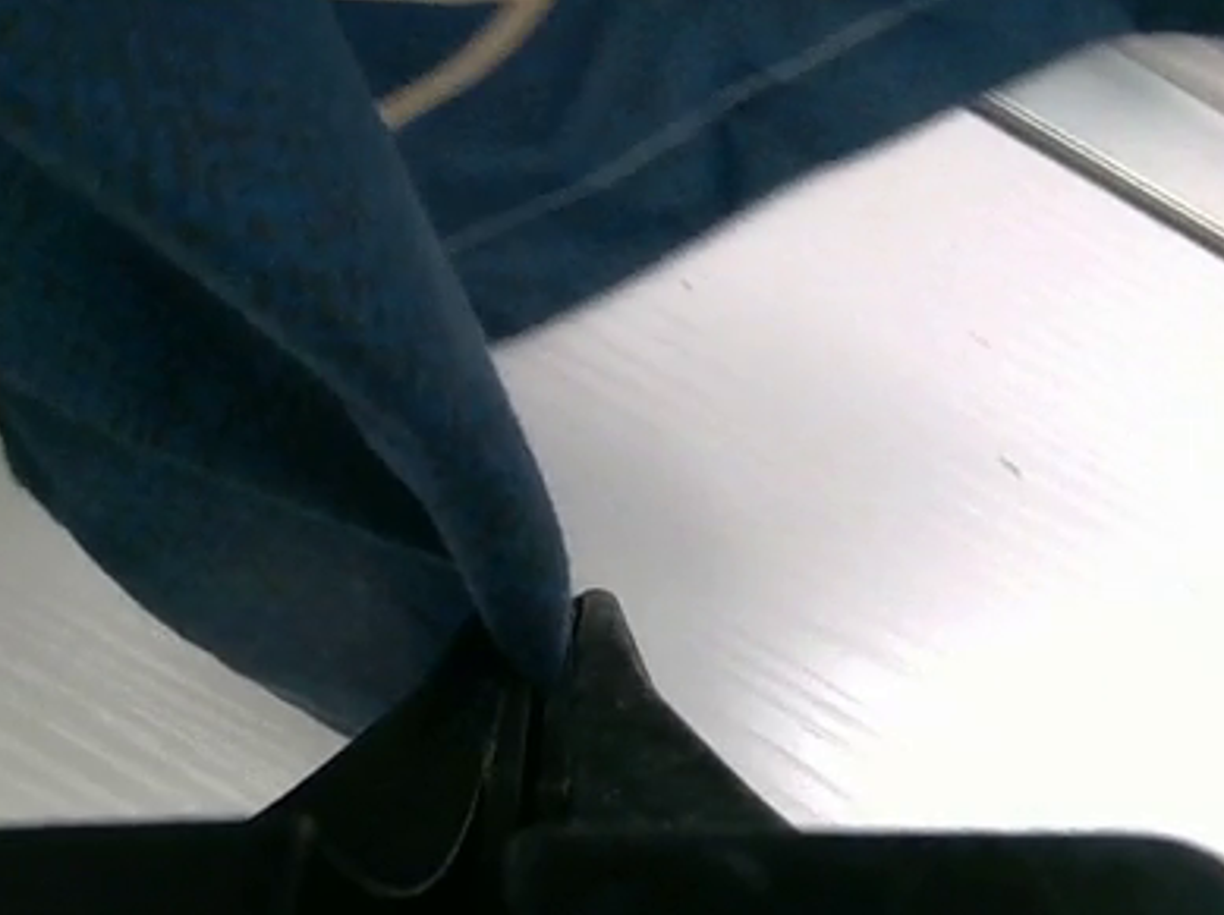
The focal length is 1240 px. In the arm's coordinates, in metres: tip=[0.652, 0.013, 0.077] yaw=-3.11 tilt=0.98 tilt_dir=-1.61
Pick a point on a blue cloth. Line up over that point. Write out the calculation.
Blue cloth: pixel (202, 58)
Going straight down, the gripper lands at: (541, 595)
Gap right in the picture ≈ -0.030 m
Gap up in the picture ≈ 0.040 m
Picture right, in the arm's axes = (cos(yaw), sin(yaw)) = (cos(-3.11), sin(-3.11)) = (-1.000, -0.032)
Picture up, in the arm's axes = (-sin(yaw), cos(yaw)) = (0.032, -1.000)
Move = gap right × picture right + gap up × picture up = -0.030 × (-1.000, -0.032) + 0.040 × (0.032, -1.000) = (0.031, -0.039) m
Goal = tip + move = (0.652, 0.013) + (0.031, -0.039) = (0.683, -0.026) m
Length of the move = √(0.031² + (-0.039)²) = 0.050 m
Lined up before moving (within 0.02 m)? 0.050 ≥ 0.02, so no
